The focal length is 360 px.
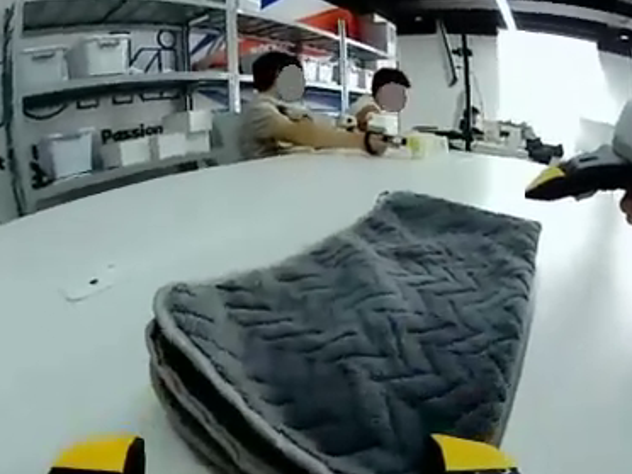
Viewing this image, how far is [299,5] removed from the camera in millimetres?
3659

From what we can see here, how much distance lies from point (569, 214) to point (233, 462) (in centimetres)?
70.3

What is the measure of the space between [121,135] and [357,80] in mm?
2853

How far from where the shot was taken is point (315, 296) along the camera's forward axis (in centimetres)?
20.5

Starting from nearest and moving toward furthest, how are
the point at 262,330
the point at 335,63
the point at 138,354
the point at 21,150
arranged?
the point at 262,330 < the point at 138,354 < the point at 21,150 < the point at 335,63

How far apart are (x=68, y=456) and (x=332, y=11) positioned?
498.5 cm

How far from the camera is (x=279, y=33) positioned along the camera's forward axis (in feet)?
10.137

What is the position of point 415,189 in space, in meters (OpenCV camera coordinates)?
(0.196, -0.097, 0.691)

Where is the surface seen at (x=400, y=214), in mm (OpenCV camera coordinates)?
(84, -23, 354)

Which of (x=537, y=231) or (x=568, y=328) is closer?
(x=568, y=328)

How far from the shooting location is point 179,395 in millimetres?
129

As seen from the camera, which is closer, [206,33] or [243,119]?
[243,119]

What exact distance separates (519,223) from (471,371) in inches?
9.52

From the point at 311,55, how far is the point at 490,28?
2.889m

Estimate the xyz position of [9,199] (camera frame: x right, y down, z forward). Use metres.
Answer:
(-1.952, -0.312, 1.676)

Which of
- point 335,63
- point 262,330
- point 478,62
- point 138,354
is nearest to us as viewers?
point 262,330

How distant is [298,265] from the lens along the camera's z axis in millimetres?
246

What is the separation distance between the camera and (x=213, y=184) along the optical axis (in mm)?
804

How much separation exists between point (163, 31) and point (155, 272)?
3.044 meters

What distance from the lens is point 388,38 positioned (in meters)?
4.340

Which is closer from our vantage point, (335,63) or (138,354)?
(138,354)

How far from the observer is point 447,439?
0.097 meters

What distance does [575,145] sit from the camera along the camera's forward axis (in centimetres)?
389.6
